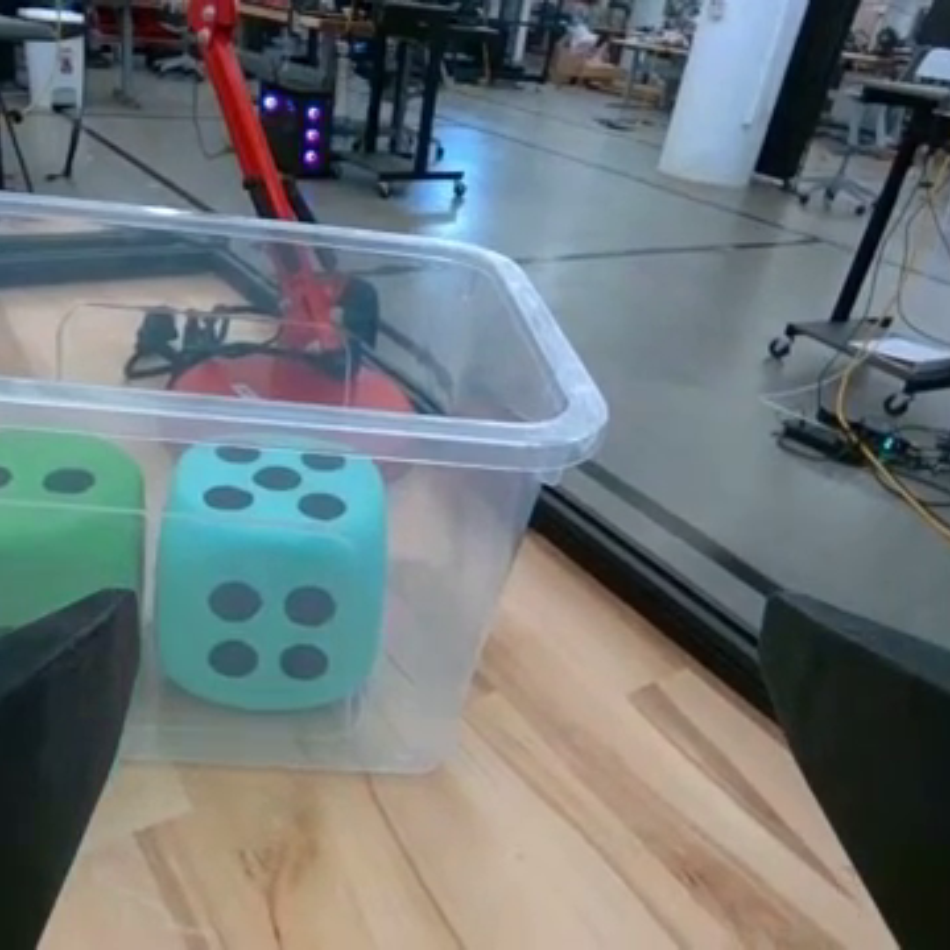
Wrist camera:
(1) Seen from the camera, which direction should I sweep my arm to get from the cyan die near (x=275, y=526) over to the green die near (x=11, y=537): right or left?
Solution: left
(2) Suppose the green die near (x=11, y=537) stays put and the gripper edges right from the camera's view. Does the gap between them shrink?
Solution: no
